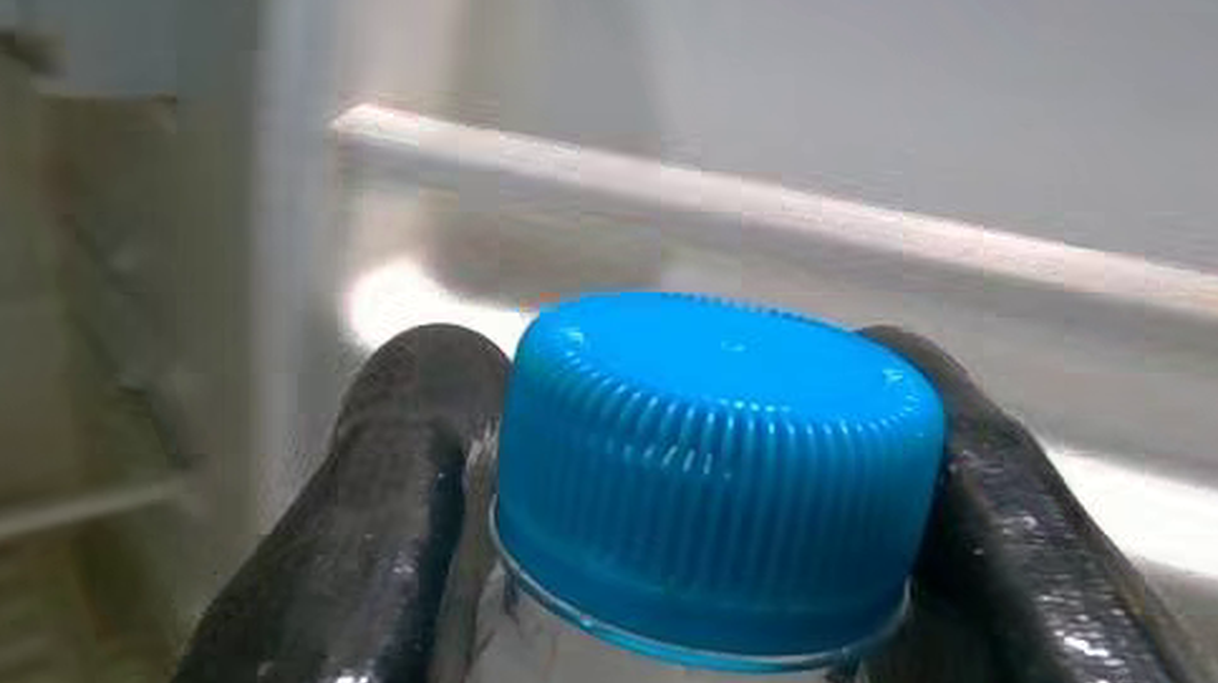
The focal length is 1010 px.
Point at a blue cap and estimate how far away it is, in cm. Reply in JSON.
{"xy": [717, 472], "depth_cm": 5.9}
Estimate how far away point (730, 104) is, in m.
0.244
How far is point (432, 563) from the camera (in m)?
0.061
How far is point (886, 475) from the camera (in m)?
0.062
